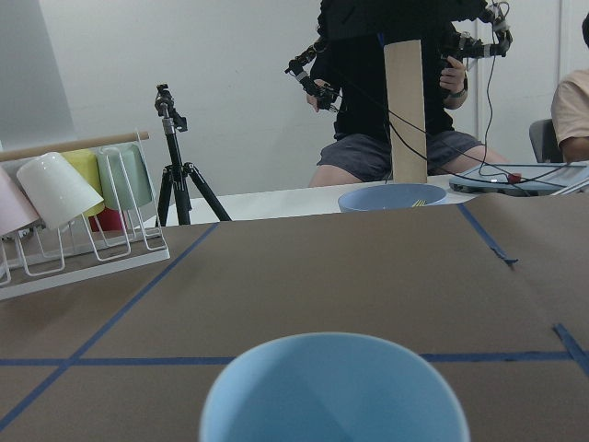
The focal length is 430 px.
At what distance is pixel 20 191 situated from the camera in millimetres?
527

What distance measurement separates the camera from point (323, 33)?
1217 mm

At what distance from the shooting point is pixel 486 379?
28.8 centimetres

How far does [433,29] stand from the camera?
1.145 meters

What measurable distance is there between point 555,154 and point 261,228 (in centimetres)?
127.0

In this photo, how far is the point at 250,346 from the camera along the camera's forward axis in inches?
14.27

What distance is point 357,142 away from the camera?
5.053 feet

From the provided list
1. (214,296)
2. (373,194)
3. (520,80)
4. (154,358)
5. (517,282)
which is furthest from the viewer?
(520,80)

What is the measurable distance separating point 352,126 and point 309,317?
130.8 cm

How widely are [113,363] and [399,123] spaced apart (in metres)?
1.044

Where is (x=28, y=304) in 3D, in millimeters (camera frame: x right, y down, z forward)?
(-317, 96, 506)

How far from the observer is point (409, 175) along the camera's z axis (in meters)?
1.250

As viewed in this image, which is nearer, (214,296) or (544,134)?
(214,296)

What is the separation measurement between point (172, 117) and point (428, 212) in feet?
1.866

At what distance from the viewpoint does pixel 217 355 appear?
35.5 centimetres

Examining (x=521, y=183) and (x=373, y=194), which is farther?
(x=521, y=183)

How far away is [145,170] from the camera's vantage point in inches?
24.55

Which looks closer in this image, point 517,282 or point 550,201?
point 517,282

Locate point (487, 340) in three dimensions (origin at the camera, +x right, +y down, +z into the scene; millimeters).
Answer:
(148, 90, 330)

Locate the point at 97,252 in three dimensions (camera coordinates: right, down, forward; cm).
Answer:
(-27.3, 4.0, 59.1)

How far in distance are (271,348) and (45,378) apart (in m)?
0.262

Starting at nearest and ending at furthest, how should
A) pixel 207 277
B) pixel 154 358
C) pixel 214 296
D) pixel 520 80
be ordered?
pixel 154 358
pixel 214 296
pixel 207 277
pixel 520 80

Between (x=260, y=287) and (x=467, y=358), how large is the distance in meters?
0.231
